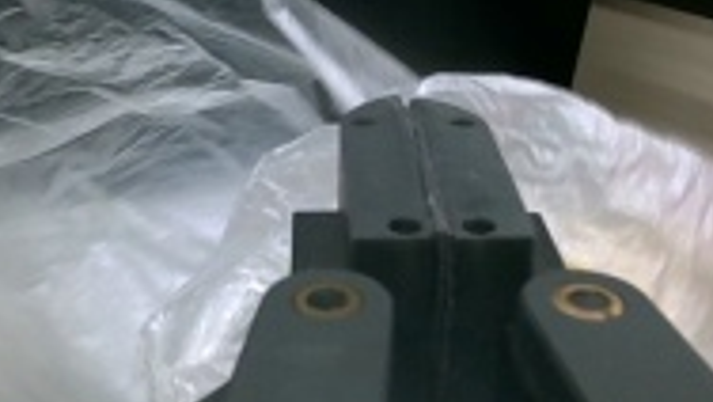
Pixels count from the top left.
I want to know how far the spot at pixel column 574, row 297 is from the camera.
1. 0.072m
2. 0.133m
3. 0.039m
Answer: 1. 0.072m
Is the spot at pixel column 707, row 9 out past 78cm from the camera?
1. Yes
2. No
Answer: 1. Yes
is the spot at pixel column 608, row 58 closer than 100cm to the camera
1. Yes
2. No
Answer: 2. No
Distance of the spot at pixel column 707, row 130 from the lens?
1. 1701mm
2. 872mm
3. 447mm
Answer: 1. 1701mm
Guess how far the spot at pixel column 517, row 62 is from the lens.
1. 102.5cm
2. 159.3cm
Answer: 2. 159.3cm
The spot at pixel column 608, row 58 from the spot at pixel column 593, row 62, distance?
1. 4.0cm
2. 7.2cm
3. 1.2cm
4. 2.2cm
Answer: 1. 4.0cm
